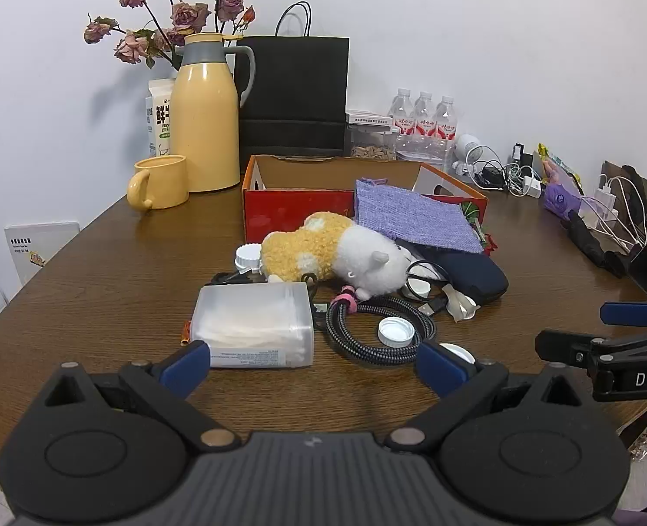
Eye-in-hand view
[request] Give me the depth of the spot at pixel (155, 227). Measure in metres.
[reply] 0.429 metres.
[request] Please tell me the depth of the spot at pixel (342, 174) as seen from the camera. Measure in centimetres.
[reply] 58.8 centimetres.
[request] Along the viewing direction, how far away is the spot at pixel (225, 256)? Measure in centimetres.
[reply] 36.5 centimetres.
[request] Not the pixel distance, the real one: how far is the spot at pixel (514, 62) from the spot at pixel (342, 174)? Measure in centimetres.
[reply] 70.1 centimetres.
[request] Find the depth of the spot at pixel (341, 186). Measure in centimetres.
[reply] 59.9 centimetres.
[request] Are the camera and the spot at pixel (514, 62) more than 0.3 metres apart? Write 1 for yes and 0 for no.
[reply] 1
